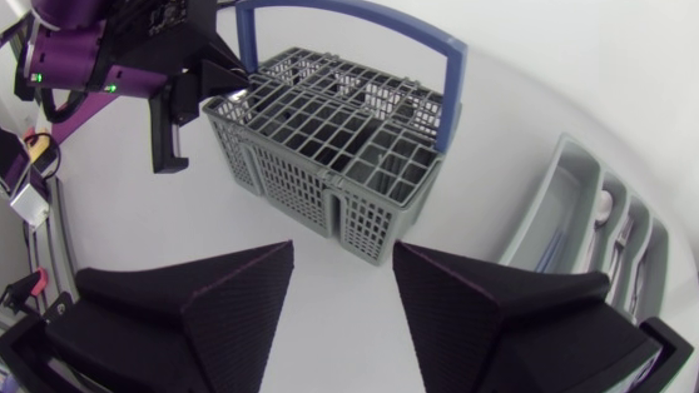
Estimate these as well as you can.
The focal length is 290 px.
(1) What's nearer the camera in this picture, the blue handle at pixel (351, 8) or the organizer at pixel (559, 213)?
1) the blue handle
2) the organizer
Solution: 1
(2) What's nearer the camera in this picture, the spot at pixel (323, 58) or the spot at pixel (125, 54)?
1) the spot at pixel (125, 54)
2) the spot at pixel (323, 58)
Solution: 1
(3) What's nearer the camera in this picture, the spot at pixel (400, 332) or the spot at pixel (391, 50)?
1) the spot at pixel (400, 332)
2) the spot at pixel (391, 50)
Solution: 1
(4) What's nearer the camera in this picture, the spot at pixel (496, 212) or the spot at pixel (338, 142)?
1) the spot at pixel (338, 142)
2) the spot at pixel (496, 212)
Solution: 1
(5) How far off is the spot at pixel (332, 209) from whoever took this picture?
1) 185.8 cm
2) 95.7 cm
3) 49.3 cm
4) 25.4 cm
Solution: 4
(6) Based on this photo, what's the distance between the blue handle at pixel (351, 8) and the organizer at pixel (559, 213)?
1) 36.9 cm
2) 17.0 cm
Solution: 1
(7) Give me the direct distance from the spot at pixel (125, 54) to the spot at pixel (496, 212).
1) 23.8 cm
2) 39.3 cm
Solution: 2
